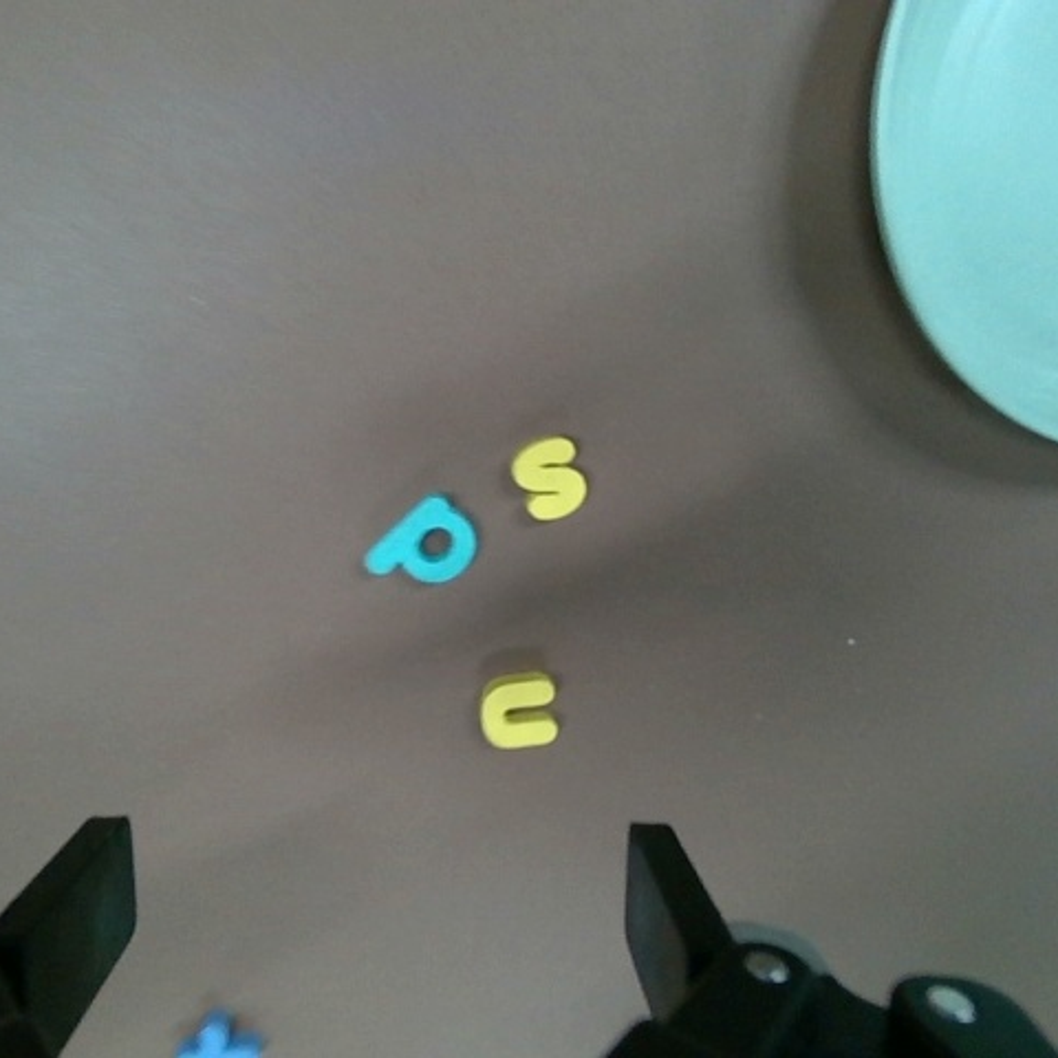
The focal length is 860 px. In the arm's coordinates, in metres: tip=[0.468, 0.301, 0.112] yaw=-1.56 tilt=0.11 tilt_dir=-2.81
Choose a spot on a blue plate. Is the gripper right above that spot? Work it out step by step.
Blue plate: at (1008, 100)
Spot straight below the gripper: (394, 635)
Gap right in the image ≈ 0.181 m
Gap up in the image ≈ 0.160 m
Image right, in the arm's axes = (cos(yaw), sin(yaw)) = (cos(-1.56), sin(-1.56)) = (0.011, -1.000)
Image up, in the arm's axes = (-sin(yaw), cos(yaw)) = (1.000, 0.011)
Move = gap right × image right + gap up × image up = 0.181 × (0.011, -1.000) + 0.160 × (1.000, 0.011) = (0.162, -0.179) m
New position = tip + move = (0.468, 0.301) + (0.162, -0.179) = (0.630, 0.122) m
Distance to move = √(0.162² + (-0.179)²) = 0.241 m
Lined up (within 0.02 m)? 0.241 ≥ 0.02, so no
